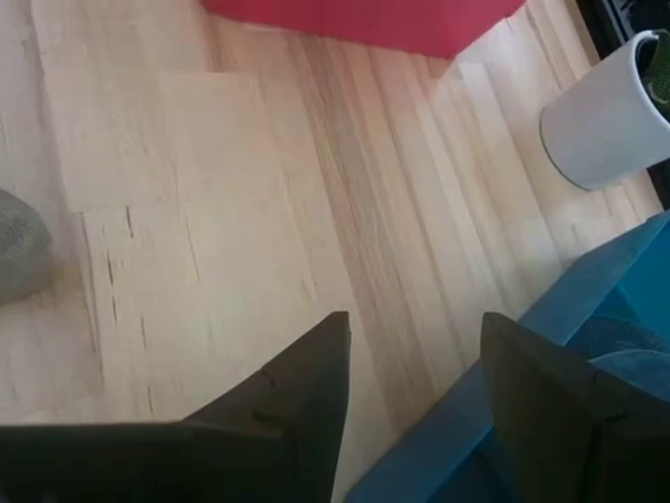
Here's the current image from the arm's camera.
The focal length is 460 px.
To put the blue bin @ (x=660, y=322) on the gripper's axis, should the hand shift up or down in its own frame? down
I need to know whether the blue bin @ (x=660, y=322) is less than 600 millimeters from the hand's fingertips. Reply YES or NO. YES
